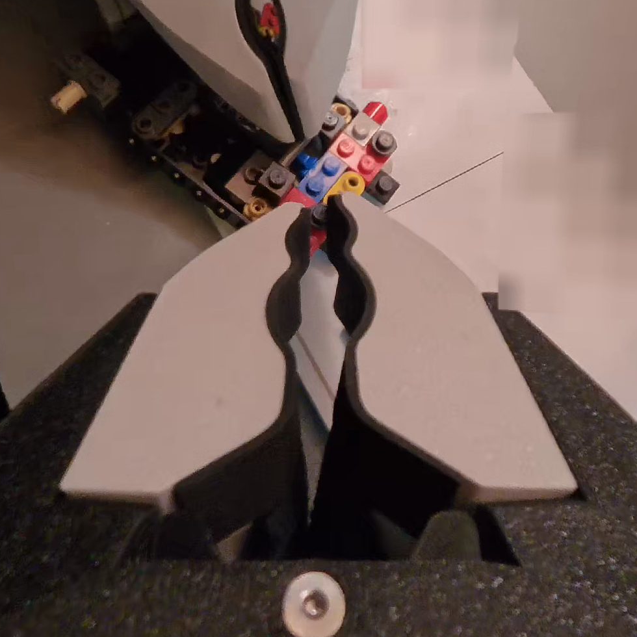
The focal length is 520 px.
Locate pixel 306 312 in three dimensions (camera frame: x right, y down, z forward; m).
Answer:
(-0.003, -0.003, 0.156)

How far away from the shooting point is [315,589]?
2.22 inches

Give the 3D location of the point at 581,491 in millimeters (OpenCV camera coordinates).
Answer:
(32, 20, 67)

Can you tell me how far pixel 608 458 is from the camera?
70 millimetres

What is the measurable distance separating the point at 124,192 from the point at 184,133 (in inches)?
0.99

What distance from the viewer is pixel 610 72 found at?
19.3cm

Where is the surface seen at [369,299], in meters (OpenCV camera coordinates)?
(0.009, -0.004, 0.094)

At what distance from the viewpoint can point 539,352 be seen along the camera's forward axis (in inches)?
3.31

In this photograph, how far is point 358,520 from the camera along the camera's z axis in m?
0.15

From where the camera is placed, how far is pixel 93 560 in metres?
0.06

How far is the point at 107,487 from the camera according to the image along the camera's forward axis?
6.8 centimetres

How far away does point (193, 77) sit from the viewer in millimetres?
149

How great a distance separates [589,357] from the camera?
6.73 inches
